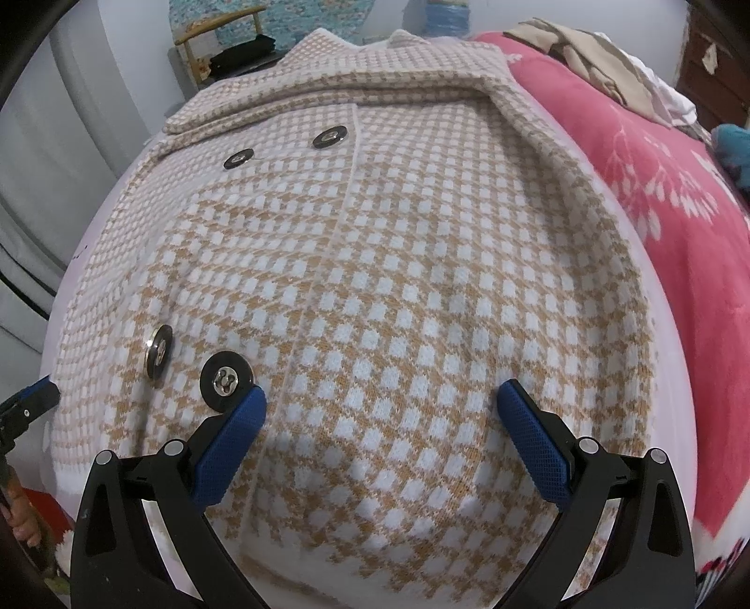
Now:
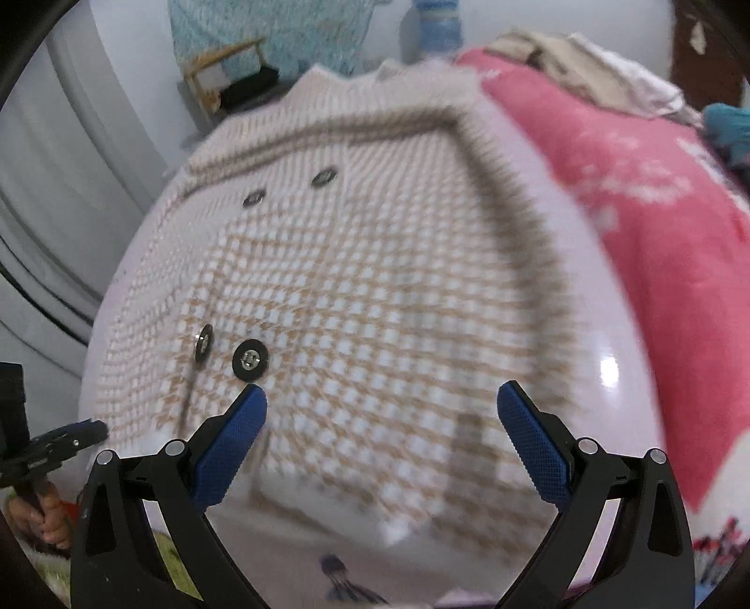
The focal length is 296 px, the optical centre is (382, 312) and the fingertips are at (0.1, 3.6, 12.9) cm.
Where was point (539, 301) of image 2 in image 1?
[606, 291]
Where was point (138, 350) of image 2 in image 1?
[90, 347]
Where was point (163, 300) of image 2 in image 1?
[118, 285]
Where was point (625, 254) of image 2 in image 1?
[668, 266]
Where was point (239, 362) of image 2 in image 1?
[210, 384]
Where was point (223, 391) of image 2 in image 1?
[189, 422]
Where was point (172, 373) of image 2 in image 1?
[117, 396]
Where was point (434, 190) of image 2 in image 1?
[470, 165]
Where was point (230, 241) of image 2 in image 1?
[203, 209]
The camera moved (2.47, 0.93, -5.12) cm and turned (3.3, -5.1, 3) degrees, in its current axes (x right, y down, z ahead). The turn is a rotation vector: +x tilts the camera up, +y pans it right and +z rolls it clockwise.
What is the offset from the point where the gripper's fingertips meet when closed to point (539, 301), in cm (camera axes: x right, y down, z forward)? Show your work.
Match in image 1: (606, 291)
Lens distortion: too large to triangulate
Depth ≈ 14.4 cm
Right of the camera ≈ 8.5 cm
Down from the camera ≈ -0.6 cm
From the fingertips = (right, down, depth) - fingertips = (8.5, -0.6, 14.4) - (0.1, 3.6, 12.9) = (8.4, -4.2, 1.5) cm
Between the fingers? no
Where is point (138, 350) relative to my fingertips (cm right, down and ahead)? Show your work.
Match in image 1: (90, 347)
Lens distortion: too large to triangulate
Depth ≈ 18.5 cm
Right of the camera ≈ -20.7 cm
Down from the camera ≈ 3.3 cm
From the fingertips = (right, down, depth) - fingertips = (-20.7, 3.3, 18.5) - (0.1, 3.6, 12.9) = (-20.8, -0.3, 5.6) cm
Between the fingers? no
